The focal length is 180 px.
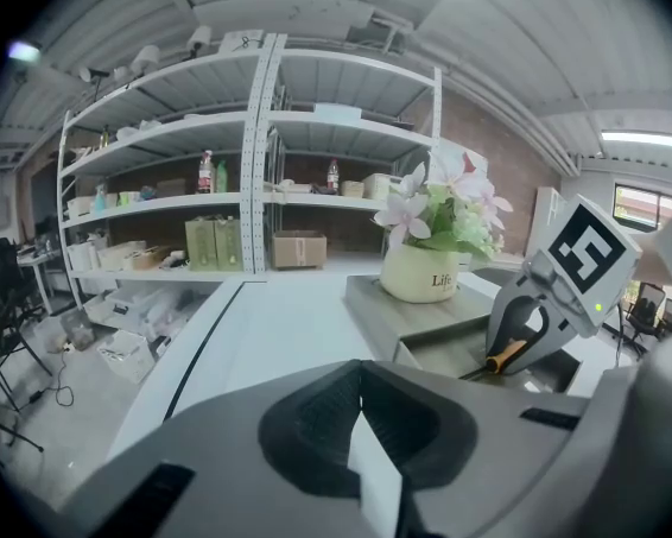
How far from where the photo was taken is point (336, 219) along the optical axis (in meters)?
1.516

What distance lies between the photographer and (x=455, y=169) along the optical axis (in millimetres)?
154

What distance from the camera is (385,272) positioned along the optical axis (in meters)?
0.264

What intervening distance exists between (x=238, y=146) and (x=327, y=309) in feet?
4.789

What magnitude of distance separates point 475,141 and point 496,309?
7.939ft

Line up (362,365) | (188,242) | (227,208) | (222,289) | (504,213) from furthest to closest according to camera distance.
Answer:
1. (504,213)
2. (227,208)
3. (188,242)
4. (222,289)
5. (362,365)

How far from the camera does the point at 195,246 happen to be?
882mm

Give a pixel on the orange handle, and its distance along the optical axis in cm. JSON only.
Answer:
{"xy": [507, 355], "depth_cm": 14.3}

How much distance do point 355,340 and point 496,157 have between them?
9.175 feet

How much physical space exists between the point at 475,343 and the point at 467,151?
4.437ft

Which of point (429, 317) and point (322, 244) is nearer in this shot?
point (429, 317)

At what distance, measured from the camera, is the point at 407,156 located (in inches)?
45.01

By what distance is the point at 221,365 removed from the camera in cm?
17.4

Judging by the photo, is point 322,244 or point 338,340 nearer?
point 338,340

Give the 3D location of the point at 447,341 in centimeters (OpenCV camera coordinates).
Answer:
(15.5, 10.3, 21.3)

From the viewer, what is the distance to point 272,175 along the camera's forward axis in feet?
4.194

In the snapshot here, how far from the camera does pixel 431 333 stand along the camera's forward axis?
179 mm

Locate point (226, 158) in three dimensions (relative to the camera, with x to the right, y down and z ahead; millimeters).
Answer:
(-884, -874, 1205)
